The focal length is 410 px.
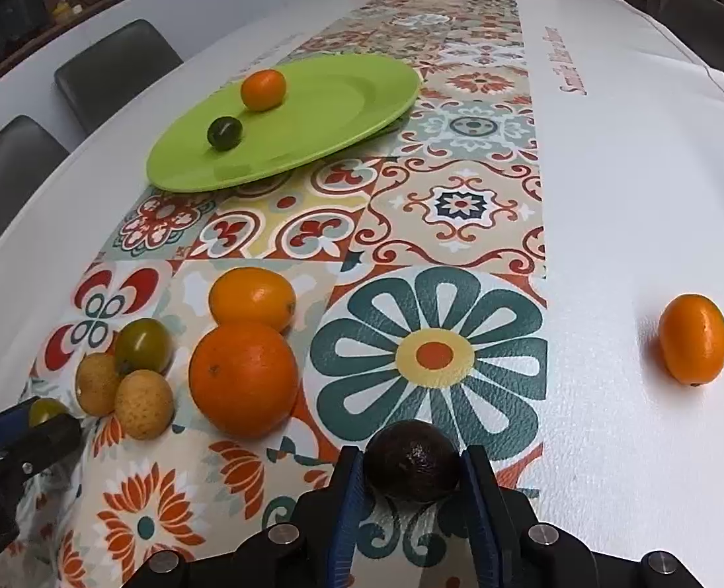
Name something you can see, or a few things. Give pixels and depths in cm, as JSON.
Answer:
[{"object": "dark avocado", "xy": [412, 462], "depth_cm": 10.5}]

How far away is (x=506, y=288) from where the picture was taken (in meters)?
0.163

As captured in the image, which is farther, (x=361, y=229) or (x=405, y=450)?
(x=361, y=229)

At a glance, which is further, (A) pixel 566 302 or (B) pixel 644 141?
(B) pixel 644 141

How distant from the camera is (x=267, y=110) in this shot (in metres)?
0.319

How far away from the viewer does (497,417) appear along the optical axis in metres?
0.129

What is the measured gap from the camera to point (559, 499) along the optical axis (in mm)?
107

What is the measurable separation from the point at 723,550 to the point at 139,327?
0.809 ft

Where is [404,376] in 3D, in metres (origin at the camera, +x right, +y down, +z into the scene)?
(0.016, 0.030, 0.146)

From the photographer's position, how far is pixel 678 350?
0.113m

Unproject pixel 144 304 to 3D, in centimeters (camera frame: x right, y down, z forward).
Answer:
(-12.1, 0.2, 20.3)

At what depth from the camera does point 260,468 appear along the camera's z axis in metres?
0.133

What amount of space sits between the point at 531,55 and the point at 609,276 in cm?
31.8

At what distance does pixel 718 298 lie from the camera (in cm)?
13.9

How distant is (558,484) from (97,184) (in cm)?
44.4

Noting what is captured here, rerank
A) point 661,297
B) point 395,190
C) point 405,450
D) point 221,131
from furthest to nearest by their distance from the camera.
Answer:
point 221,131 → point 395,190 → point 661,297 → point 405,450

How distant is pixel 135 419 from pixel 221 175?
0.157 metres

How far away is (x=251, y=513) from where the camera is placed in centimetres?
12.3
